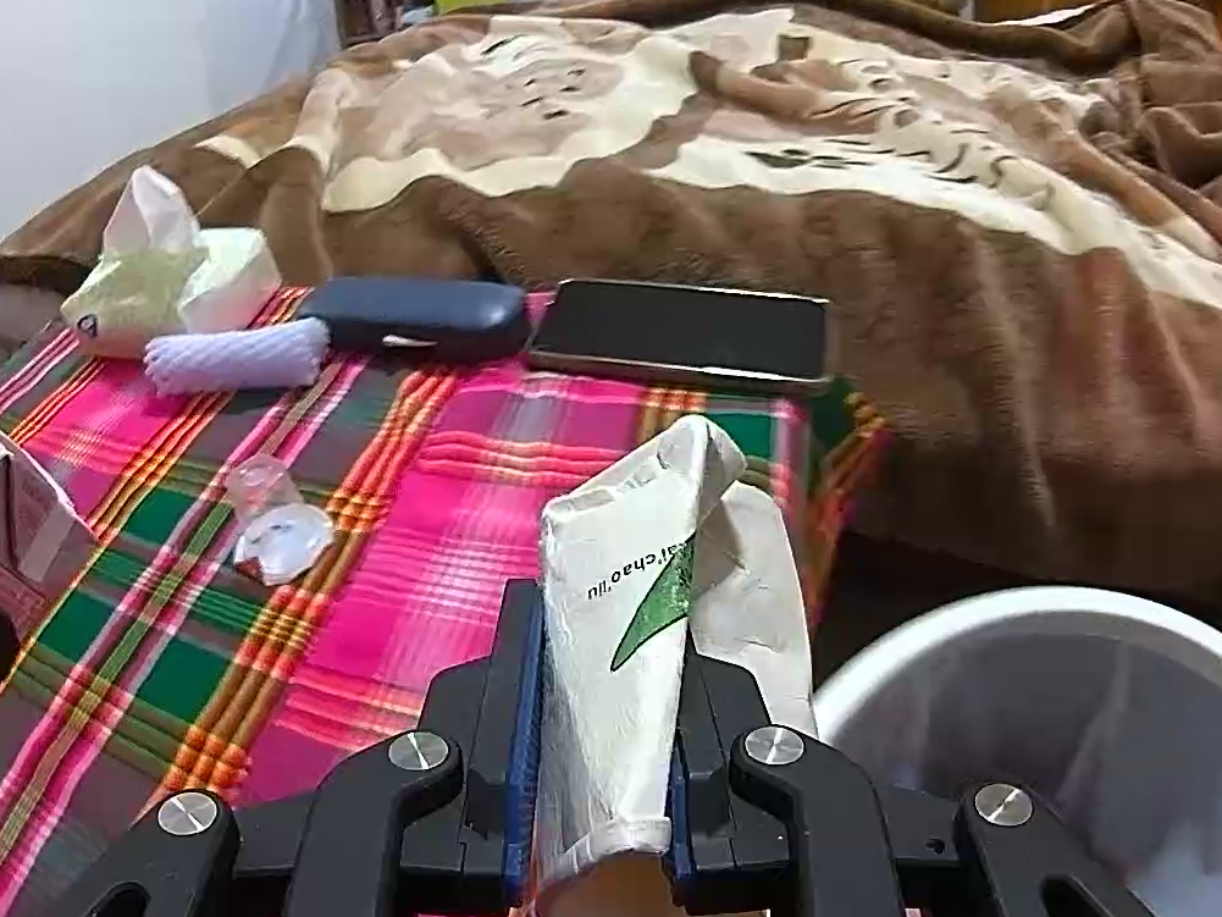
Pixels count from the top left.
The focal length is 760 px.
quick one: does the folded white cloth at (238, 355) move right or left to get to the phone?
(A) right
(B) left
A

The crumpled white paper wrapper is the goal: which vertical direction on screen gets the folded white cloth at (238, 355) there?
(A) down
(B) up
A

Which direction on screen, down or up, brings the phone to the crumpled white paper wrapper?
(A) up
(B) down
B

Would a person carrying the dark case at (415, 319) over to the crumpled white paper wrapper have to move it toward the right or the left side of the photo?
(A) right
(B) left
A

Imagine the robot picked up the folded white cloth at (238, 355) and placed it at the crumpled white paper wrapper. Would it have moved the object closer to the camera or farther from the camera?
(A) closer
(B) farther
A

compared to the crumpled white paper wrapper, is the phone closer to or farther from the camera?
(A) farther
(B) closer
A

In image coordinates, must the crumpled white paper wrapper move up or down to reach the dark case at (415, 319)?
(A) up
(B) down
A

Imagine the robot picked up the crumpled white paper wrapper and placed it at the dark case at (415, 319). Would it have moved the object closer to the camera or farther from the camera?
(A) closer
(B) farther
B

